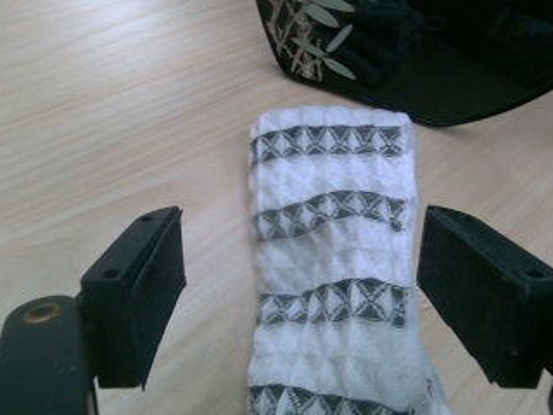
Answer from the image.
> The spot at (47, 165) is how far from the camera (centimeters)? Roughly is fine. Leave out the unit.
17
> Depth of the spot at (106, 76) from the viewer (centimeters)? Roughly is fine. Leave out the unit.
20
> the depth at the spot at (322, 239) (centimeters)? Roughly is fine. Leave out the unit.
14
